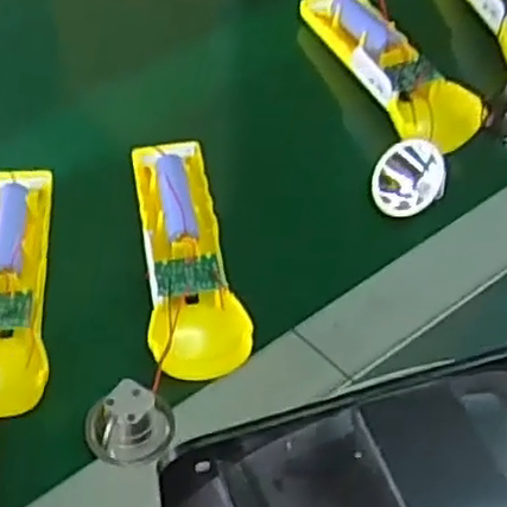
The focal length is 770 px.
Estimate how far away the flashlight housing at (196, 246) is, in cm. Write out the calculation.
Opposite edges: (184, 142), (203, 381)
True span ~ 13.7 cm
Apparent span = sqrt((203 - 184)**2 + (381 - 142)**2) = 240 px
Depth = focal length * true span / apparent span = 770 * 13.7 / 240 = 44.0 cm
